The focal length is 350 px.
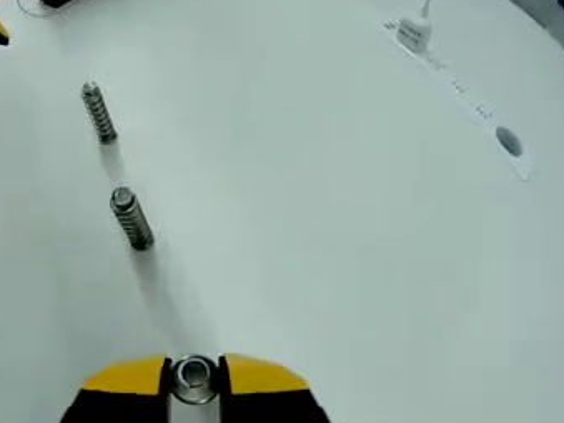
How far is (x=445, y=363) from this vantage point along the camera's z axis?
21.0 centimetres

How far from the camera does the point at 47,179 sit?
0.233 m

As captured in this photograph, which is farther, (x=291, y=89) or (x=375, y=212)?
(x=291, y=89)

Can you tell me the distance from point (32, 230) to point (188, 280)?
12.6cm

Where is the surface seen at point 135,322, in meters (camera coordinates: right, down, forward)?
(-0.087, 0.070, 0.194)

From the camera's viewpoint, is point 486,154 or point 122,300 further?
point 486,154

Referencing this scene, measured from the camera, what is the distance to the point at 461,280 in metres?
0.243

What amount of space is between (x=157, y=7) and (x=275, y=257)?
362mm

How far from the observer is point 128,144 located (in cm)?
26.1

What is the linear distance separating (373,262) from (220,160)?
0.137 meters

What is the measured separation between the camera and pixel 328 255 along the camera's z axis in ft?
0.781

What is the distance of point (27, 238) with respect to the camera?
0.205m

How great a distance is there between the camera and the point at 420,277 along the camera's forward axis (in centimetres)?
23.9

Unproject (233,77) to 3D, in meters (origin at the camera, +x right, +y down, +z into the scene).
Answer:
(-0.042, -0.128, 0.316)

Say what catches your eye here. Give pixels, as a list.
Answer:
- spring [193,378]

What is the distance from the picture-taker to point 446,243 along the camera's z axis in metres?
0.256

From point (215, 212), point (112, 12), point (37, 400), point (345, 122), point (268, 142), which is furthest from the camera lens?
point (112, 12)

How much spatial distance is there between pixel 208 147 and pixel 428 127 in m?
0.213
